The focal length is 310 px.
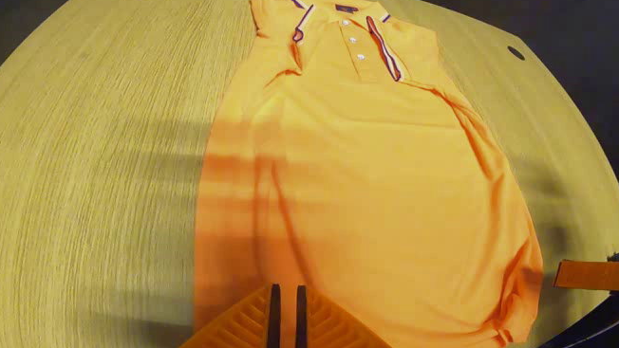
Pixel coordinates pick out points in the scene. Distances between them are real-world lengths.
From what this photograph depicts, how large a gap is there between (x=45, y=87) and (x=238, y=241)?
32.1cm

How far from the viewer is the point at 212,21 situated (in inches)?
14.67

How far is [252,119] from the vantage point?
0.279m

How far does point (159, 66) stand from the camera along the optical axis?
301mm

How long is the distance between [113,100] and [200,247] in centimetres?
20.2

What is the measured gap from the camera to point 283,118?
0.949 feet

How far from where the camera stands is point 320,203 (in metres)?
0.247

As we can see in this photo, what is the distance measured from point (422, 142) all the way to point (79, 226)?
1.112ft

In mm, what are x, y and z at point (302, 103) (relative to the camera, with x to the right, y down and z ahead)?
(-7, -82, 306)

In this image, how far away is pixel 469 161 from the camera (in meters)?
0.305

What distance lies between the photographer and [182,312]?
18.0 cm

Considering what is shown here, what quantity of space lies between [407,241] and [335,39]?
324 millimetres

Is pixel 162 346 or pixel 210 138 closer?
pixel 162 346

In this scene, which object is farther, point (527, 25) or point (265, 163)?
point (527, 25)

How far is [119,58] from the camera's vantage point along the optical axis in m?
0.298

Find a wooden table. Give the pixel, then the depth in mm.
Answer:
(65, 180), 205 mm

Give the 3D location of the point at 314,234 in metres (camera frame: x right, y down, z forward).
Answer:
(0.004, 0.053, 0.230)

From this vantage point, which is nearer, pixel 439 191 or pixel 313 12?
pixel 439 191

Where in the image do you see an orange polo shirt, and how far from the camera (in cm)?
[361, 198], 25.7 cm
